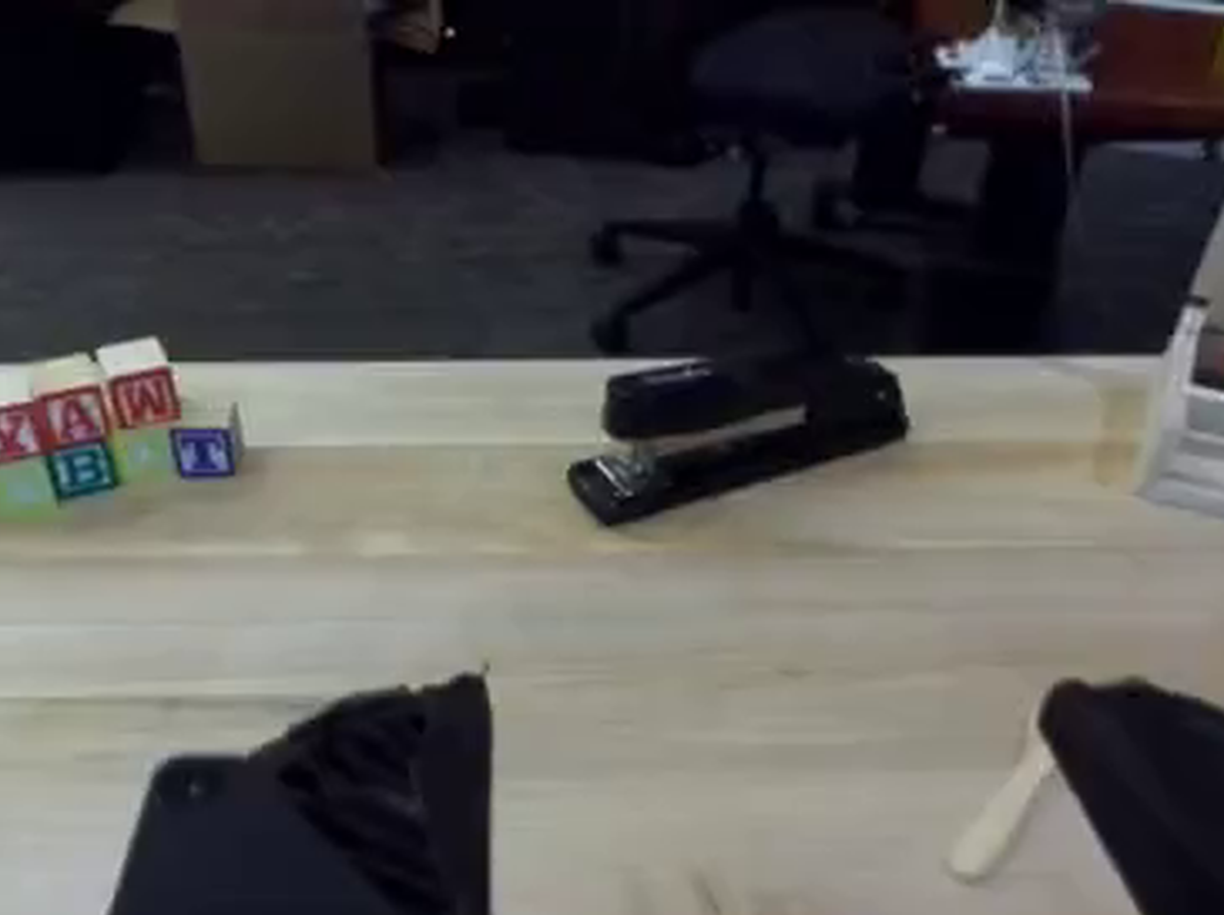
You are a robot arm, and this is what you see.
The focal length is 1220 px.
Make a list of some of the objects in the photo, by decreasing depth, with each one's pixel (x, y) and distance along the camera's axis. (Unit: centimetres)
1. cardboard box: [266, 82], 305.5 cm
2. black office chair: [826, 75], 221.5 cm
3. wooden letter block: [142, 454], 59.8 cm
4. wooden letter block: [209, 444], 59.7 cm
5. wooden letter block: [75, 470], 58.6 cm
6. black stapler: [692, 430], 57.8 cm
7. wooden letter block: [142, 387], 57.5 cm
8. wooden letter block: [68, 393], 55.9 cm
9. wooden craft stick: [984, 842], 44.2 cm

